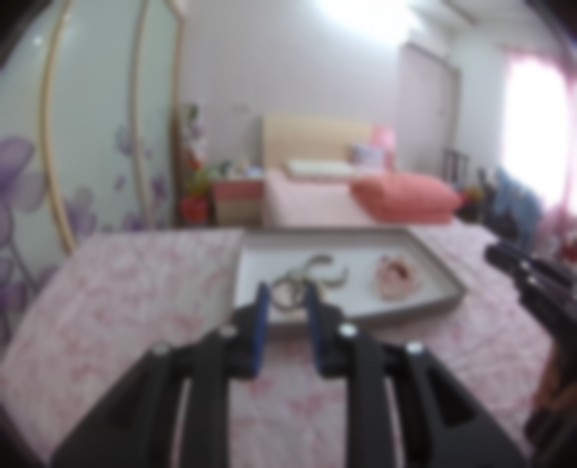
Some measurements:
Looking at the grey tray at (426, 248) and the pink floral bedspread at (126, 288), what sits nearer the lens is the pink floral bedspread.
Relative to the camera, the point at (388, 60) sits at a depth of 1.8 m.
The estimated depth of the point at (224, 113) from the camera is 1.9 m.
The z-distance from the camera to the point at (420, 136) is 2.3 m.
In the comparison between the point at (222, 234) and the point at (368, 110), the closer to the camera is the point at (222, 234).
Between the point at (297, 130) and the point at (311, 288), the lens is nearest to the point at (311, 288).
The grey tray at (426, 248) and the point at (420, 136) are 2.8 m apart.
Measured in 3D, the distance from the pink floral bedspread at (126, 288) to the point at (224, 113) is 2.1 m.
